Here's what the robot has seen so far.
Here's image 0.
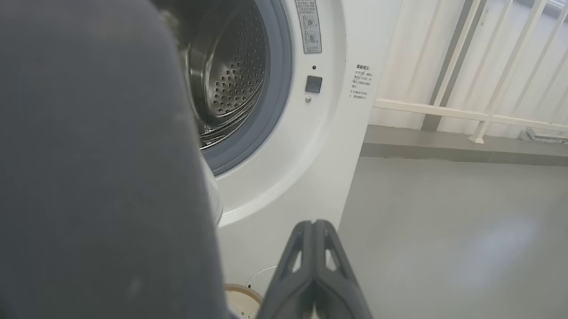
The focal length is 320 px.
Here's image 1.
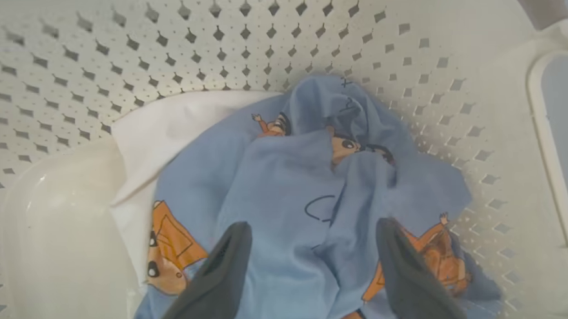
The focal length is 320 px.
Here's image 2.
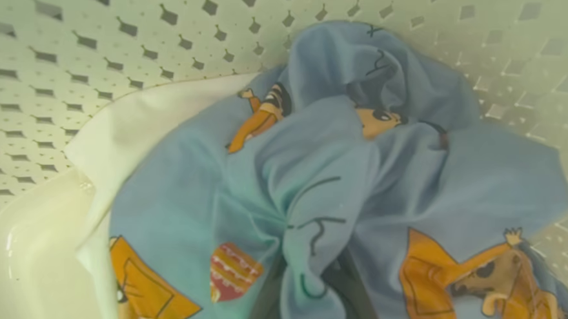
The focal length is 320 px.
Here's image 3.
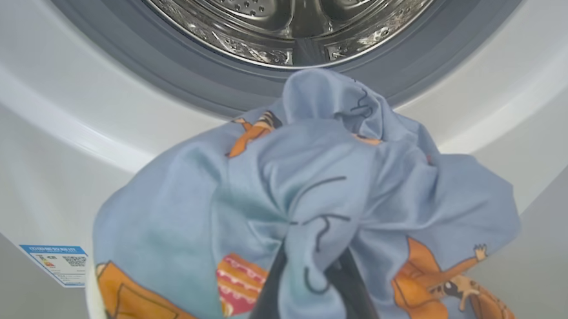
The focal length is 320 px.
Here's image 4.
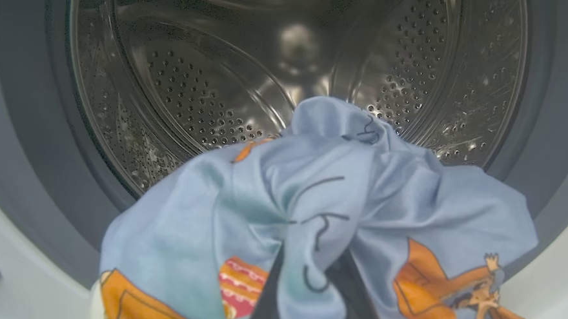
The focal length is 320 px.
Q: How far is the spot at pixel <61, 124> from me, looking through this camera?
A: I'd say 176 mm.
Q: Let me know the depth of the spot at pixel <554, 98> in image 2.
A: The depth is 157 mm.
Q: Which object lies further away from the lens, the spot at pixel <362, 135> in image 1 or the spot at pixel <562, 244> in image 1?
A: It would be the spot at pixel <362, 135> in image 1.
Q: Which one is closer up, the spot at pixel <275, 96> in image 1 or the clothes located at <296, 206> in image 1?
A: The clothes located at <296, 206> in image 1 is closer to the camera.
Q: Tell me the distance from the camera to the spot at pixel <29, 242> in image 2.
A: About 157 mm.
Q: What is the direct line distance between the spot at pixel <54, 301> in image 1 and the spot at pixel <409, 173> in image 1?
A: It comes to 208 mm.
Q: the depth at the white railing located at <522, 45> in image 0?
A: It's 1388 mm away.
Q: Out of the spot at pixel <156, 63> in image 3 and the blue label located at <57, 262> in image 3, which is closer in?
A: That would be the spot at pixel <156, 63> in image 3.
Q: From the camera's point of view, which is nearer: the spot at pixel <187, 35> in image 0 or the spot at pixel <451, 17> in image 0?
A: That's the spot at pixel <187, 35> in image 0.
